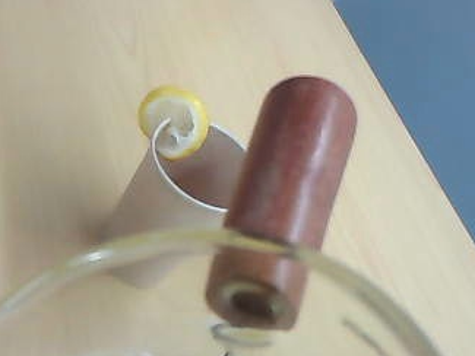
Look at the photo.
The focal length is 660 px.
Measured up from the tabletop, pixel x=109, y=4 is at 0 mm.
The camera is 326 mm above the tabletop.
